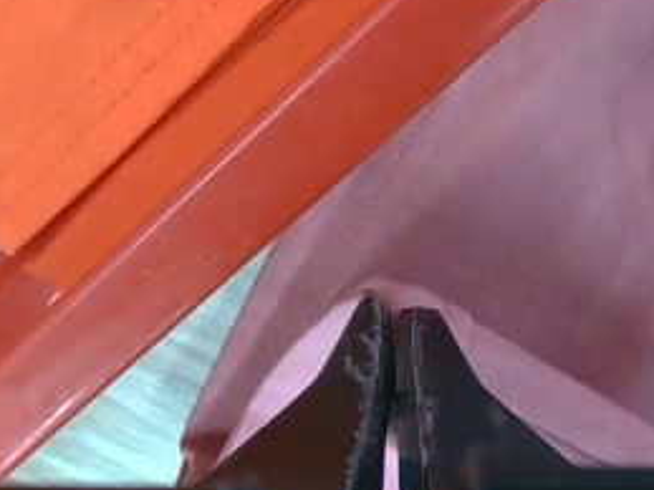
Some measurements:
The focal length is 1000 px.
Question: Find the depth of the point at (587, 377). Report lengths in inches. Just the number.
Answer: 8.7

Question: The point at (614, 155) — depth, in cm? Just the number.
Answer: 19.9

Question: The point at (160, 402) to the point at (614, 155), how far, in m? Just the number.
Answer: 0.117

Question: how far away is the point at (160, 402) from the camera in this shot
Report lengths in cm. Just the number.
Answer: 23.6

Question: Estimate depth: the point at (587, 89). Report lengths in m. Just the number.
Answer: 0.194

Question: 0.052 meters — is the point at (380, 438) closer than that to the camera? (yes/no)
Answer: No

